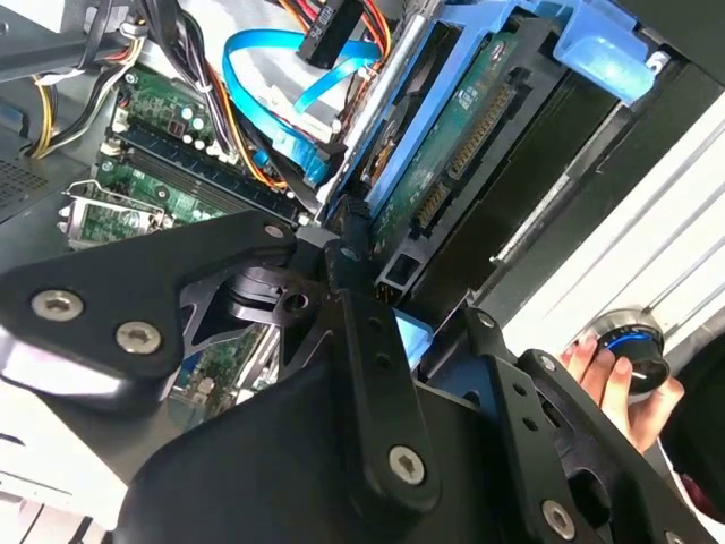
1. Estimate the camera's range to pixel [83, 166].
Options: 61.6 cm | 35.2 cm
35.2 cm
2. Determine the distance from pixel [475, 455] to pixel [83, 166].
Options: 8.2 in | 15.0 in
15.0 in
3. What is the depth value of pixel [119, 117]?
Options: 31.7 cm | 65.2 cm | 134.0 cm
31.7 cm
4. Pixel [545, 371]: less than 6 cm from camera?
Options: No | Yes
No
